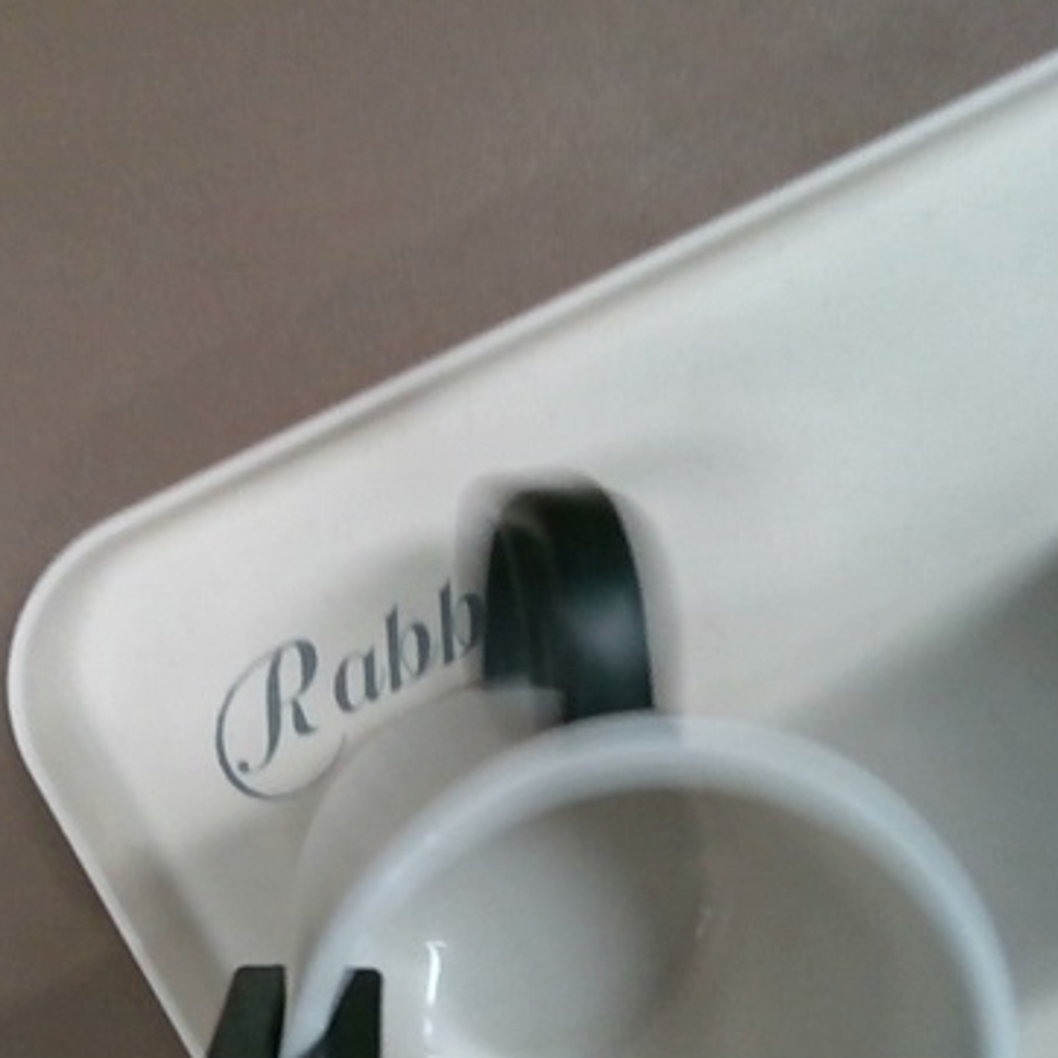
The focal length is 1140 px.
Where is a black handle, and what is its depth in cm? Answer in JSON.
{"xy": [562, 591], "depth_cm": 15.1}
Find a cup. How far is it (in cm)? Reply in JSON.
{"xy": [688, 933], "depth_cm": 21.2}
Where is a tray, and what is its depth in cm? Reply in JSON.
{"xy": [875, 401], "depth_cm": 21.8}
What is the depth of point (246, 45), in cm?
20.4
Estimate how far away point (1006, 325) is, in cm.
21.7
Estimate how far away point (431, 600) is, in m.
0.22
